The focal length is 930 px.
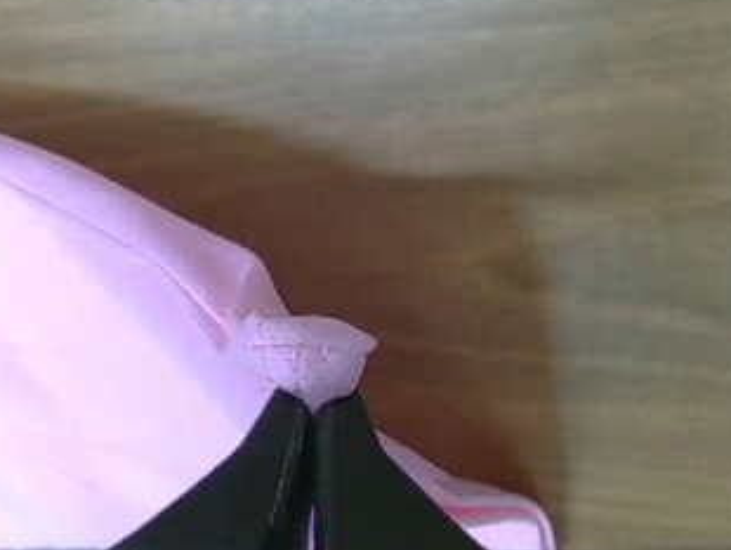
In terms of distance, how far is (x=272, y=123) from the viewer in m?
0.19

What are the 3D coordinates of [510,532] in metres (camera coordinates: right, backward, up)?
(0.033, -0.209, -0.058)

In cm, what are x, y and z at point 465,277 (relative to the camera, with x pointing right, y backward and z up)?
(2.1, -19.3, 0.0)

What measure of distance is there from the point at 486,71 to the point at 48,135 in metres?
0.10

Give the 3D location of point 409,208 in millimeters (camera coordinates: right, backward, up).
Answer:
(9, -191, 14)

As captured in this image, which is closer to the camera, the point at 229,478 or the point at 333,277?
the point at 229,478

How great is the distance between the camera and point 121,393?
0.794 feet

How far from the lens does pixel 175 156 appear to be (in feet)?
0.67

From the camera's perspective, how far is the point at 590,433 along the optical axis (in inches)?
7.75

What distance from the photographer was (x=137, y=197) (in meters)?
0.21

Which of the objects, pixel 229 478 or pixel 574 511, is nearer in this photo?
pixel 229 478

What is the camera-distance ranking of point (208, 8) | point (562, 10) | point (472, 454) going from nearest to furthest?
point (562, 10) → point (208, 8) → point (472, 454)

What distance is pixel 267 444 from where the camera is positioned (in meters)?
0.11

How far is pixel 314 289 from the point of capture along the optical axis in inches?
8.11

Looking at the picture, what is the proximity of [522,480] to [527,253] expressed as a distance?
0.180 ft

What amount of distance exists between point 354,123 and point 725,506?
11.0 centimetres

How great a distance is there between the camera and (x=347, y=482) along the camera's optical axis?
9.8 cm

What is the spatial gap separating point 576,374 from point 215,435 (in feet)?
0.31

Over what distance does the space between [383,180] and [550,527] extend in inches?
3.44

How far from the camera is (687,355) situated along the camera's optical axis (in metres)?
0.18

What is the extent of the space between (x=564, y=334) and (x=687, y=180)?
0.04 meters

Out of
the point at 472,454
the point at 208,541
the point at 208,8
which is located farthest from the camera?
the point at 472,454

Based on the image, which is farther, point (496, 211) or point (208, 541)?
point (496, 211)
